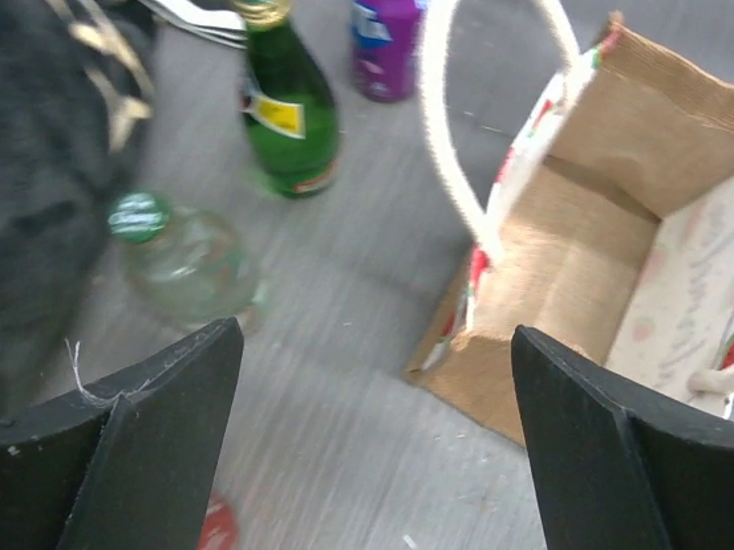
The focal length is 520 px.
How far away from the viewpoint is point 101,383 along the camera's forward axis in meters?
0.10

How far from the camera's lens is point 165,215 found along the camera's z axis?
0.765 ft

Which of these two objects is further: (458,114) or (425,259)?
(458,114)

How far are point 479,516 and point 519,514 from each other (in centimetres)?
2.7

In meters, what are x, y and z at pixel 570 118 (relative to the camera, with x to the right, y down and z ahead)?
(0.144, -0.111, 0.362)

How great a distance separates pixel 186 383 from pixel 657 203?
0.39m

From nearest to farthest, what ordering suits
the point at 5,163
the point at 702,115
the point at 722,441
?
the point at 722,441 → the point at 5,163 → the point at 702,115

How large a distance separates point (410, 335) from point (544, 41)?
297 mm

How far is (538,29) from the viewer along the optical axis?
465 mm

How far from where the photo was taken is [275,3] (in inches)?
9.92

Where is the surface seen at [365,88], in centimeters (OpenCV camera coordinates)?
(-0.1, -15.5, 43.1)

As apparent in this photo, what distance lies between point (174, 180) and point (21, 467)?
0.39m

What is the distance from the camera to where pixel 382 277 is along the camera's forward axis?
0.40 m

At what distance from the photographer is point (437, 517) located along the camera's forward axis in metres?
0.35

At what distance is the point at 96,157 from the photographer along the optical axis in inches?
12.38

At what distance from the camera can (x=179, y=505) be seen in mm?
108

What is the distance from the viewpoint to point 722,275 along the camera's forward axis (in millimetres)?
294

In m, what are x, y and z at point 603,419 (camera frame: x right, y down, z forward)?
(0.040, 0.025, 0.086)

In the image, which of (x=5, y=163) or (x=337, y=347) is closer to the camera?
(x=5, y=163)

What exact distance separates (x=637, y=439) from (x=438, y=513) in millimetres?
308

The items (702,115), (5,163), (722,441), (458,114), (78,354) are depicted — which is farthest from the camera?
(458,114)

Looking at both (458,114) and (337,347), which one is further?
(458,114)

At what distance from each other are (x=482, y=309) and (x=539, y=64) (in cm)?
23.4
